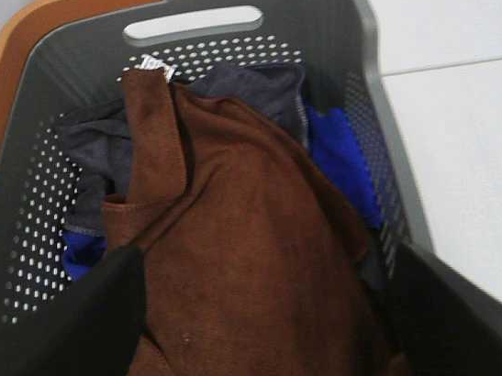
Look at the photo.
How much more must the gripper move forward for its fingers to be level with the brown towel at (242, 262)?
about 17.8 centimeters

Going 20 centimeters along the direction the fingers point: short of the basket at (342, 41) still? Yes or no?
yes

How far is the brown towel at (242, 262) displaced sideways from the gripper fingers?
left: 1.5 centimeters

